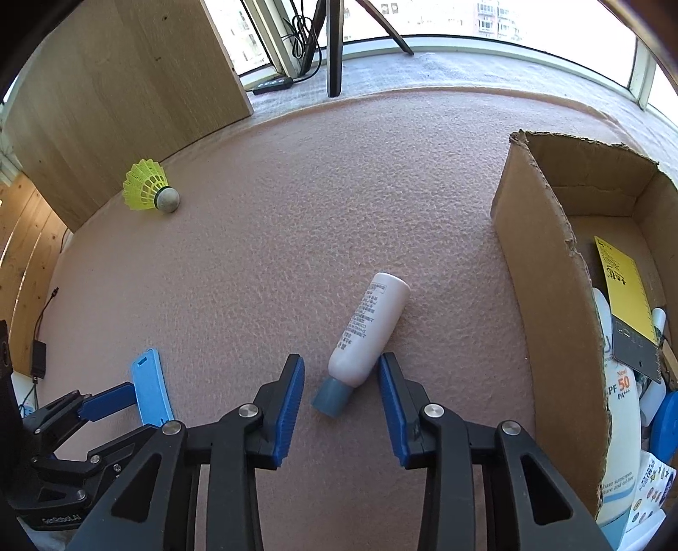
Under 3.6in from the camera, point (343, 129)?
A. No B. Yes
A
Under 8.1in from the camera, point (217, 298)?
A. Yes B. No
A
Under 2in from the camera, point (352, 481)?
A. No B. Yes
A
Under 4.4in from the camera, point (396, 86)?
A. No B. Yes
A
Under 10in from the camera, point (407, 213)?
A. No B. Yes
B
